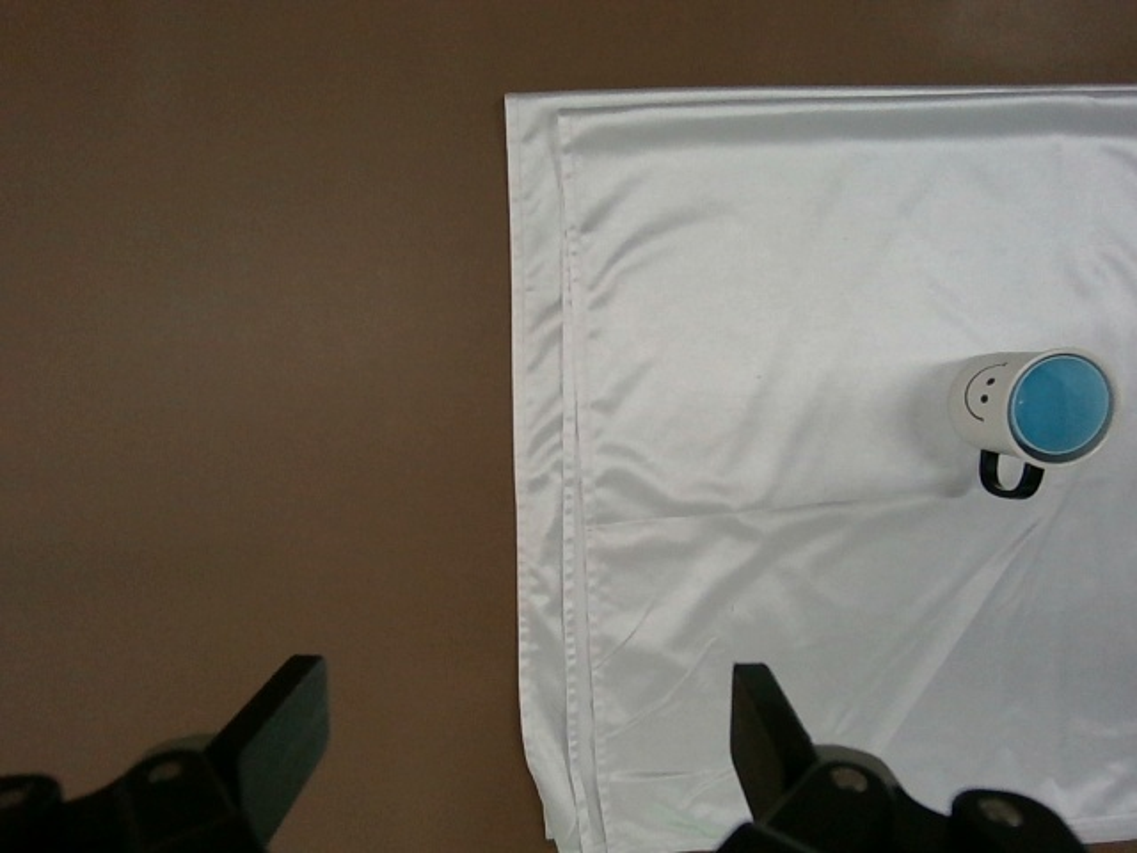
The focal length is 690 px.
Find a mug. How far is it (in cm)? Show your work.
Position in the image: (1033, 407)
Edges: (1009, 352), (1063, 464)
Size in pixels = sqrt((1063 - 1009)^2 + (464 - 352)^2) = 124 px
True size ≈ 9.7 cm
Depth = focal length * true size / size in pixels = 690 * 9.7 / 124 = 54.0 cm
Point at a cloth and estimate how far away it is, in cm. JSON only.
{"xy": [759, 276], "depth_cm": 59.9}
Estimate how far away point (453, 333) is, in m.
0.599
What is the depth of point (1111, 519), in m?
0.634
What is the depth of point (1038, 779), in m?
0.659
